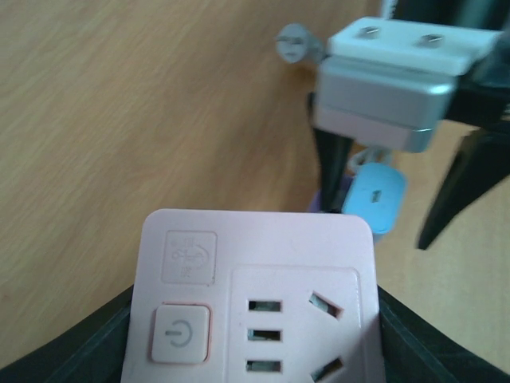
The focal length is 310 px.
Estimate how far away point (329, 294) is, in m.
0.074
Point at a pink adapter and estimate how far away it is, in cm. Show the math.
Location: (247, 297)
Edges: (133, 296), (377, 296)
Apparent span = 377 - 133 = 244 px
Real span: about 5.9 cm
Depth = focal length * real span / apparent span = 310 * 5.9 / 244 = 7.5 cm
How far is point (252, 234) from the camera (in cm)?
7.9
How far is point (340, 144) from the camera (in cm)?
17.5
